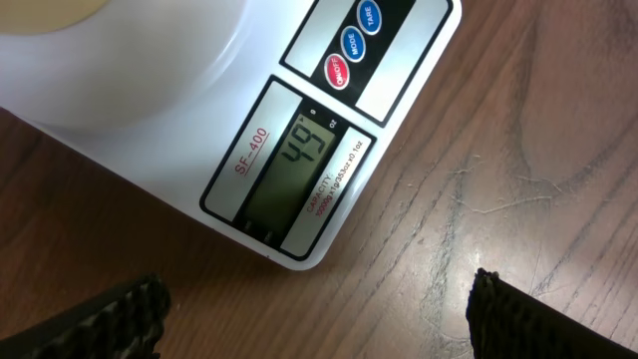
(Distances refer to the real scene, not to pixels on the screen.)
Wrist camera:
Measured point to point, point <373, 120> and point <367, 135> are 0.3 inches apart.
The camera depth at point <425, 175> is 6.6 inches.
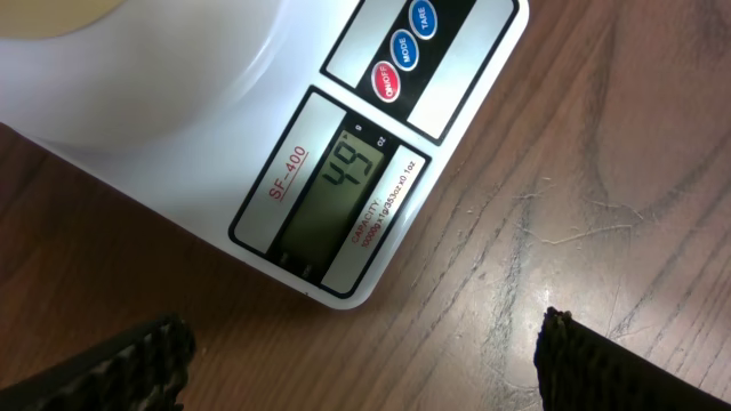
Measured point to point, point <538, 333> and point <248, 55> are 6.6 inches apart.
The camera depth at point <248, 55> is 5.1 inches.
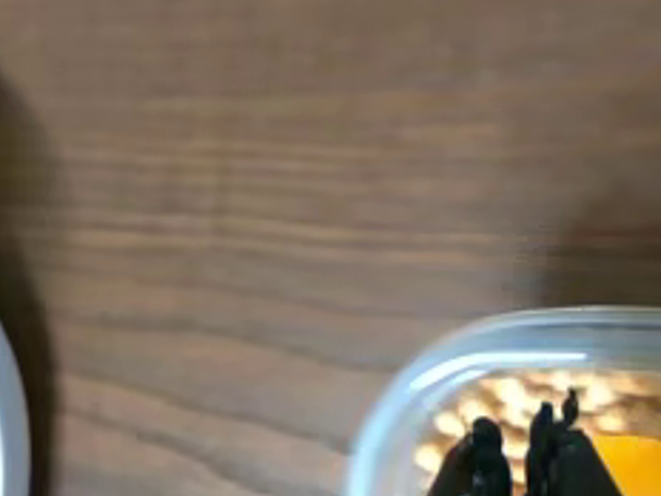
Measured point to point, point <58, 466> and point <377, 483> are 6.7 inches apart.
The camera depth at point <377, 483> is 8.1 inches.
